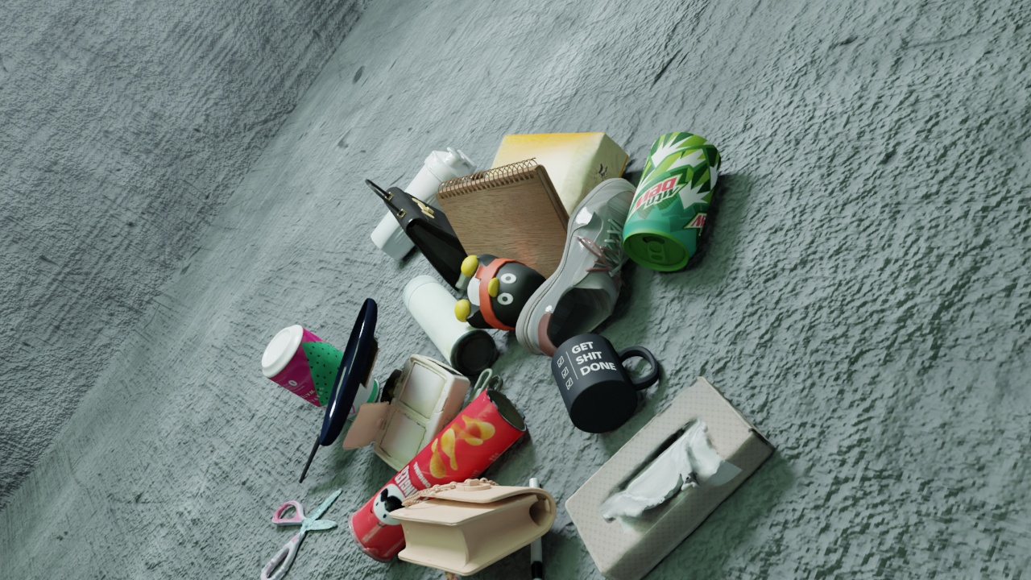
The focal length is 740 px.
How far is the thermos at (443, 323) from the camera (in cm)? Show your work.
Edge pixels: (409, 280), (490, 367)
True size across the view ≈ 16.8 cm
Apparent size = √((490 - 409)² + (367 - 280)²) = 119 px
Depth = focal length × true size / apparent size = 740 × 16.8 / 119 = 104.5 cm
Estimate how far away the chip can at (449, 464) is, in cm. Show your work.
Edge pixels: (360, 548), (513, 404)
True size across the view ≈ 24.4 cm
Apparent size = √((513 - 360)² + (548 - 404)²) = 210 px
Depth = focal length × true size / apparent size = 740 × 24.4 / 210 = 86.0 cm
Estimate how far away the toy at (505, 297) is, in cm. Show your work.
Edge pixels: (457, 282), (543, 282)
True size across the view ≈ 11.1 cm
Apparent size = 543 - 457 = 86 px
Depth = focal length × true size / apparent size = 740 × 11.1 / 86 = 95.5 cm
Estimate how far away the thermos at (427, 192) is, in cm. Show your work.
Edge pixels: (461, 150), (381, 250)
True size across the view ≈ 22.8 cm
Apparent size = √((461 - 381)² + (250 - 150)²) = 128 px
Depth = focal length × true size / apparent size = 740 × 22.8 / 128 = 131.8 cm
